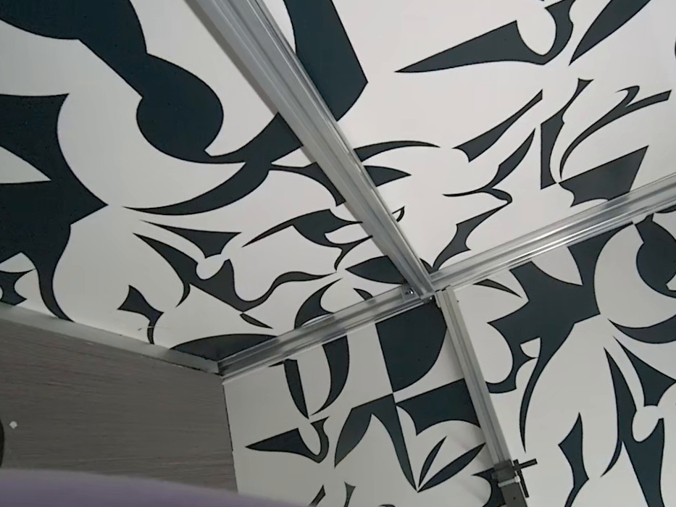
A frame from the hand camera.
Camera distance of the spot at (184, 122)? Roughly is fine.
0.46 m.
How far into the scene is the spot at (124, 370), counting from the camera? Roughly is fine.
0.72 m.
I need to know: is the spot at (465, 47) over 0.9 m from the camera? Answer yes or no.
No.
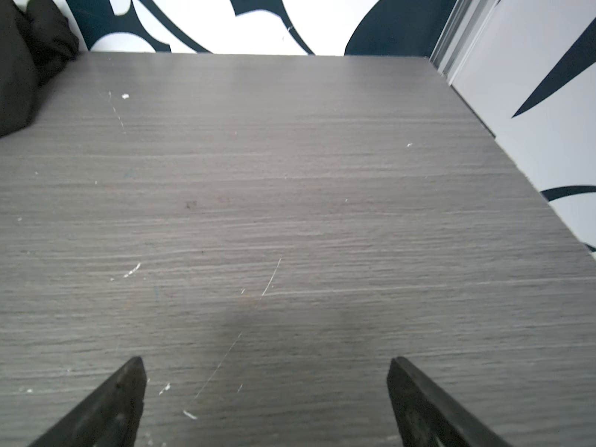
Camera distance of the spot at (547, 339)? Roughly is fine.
0.17 m.
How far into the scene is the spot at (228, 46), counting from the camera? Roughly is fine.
0.37 m.
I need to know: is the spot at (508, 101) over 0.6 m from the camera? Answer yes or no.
No.
